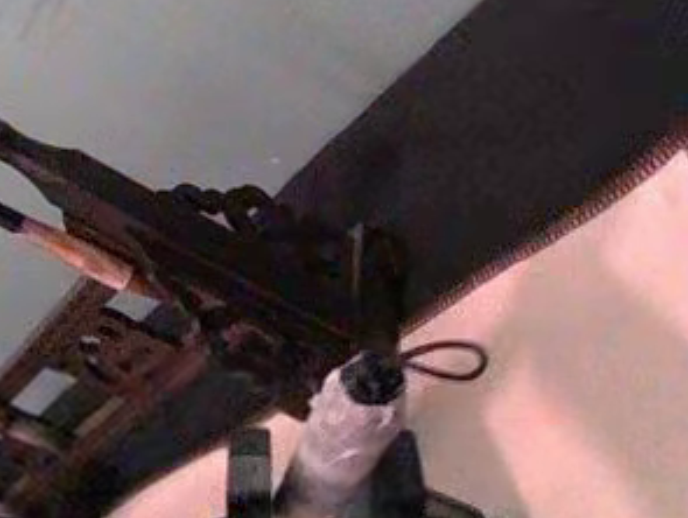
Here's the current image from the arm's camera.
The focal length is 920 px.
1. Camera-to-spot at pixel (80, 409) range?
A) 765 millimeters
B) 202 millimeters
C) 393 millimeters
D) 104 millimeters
C
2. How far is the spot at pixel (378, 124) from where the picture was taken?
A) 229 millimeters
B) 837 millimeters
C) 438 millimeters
C
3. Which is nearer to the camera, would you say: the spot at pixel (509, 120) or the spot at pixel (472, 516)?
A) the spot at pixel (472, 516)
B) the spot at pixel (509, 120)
A
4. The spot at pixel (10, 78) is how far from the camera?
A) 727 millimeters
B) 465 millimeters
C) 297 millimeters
B
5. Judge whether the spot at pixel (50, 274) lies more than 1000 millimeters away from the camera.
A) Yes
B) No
B
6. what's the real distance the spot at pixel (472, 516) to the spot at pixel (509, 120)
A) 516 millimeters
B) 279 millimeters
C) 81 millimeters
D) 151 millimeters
D
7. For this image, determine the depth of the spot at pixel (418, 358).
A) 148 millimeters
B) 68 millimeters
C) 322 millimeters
C
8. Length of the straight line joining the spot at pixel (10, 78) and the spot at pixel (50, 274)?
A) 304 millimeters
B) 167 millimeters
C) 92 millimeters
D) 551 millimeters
B
